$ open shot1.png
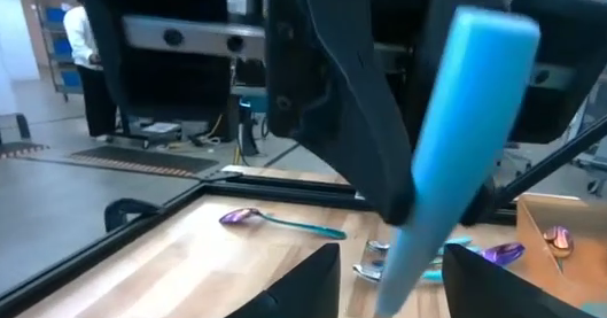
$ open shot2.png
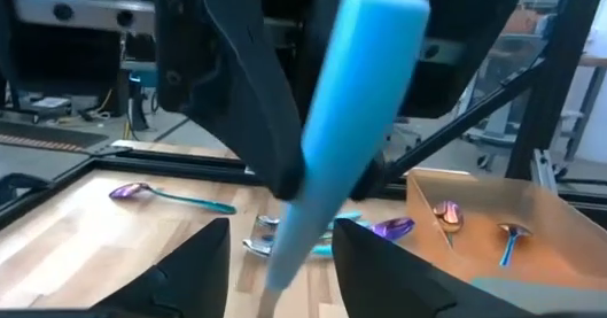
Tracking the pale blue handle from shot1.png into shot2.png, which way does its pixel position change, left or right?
left

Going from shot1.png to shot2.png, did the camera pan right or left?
right

